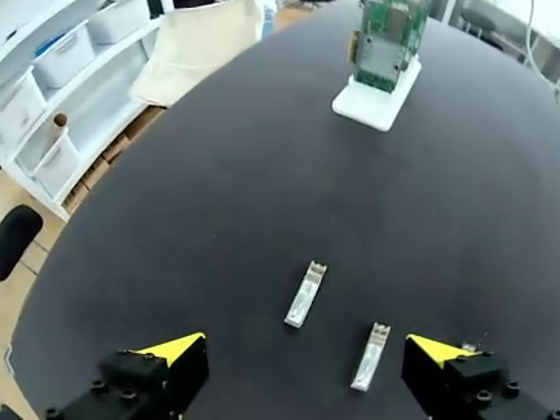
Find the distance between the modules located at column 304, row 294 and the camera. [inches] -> It's about 8.4 inches away.
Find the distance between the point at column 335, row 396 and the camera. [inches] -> It's about 6.7 inches away.
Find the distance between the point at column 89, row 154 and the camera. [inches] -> It's about 46.7 inches away.
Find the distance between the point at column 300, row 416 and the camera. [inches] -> It's about 6.4 inches away.
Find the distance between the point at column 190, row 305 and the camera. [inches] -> It's about 8.5 inches away.
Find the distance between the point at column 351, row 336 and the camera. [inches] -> It's about 7.7 inches away.
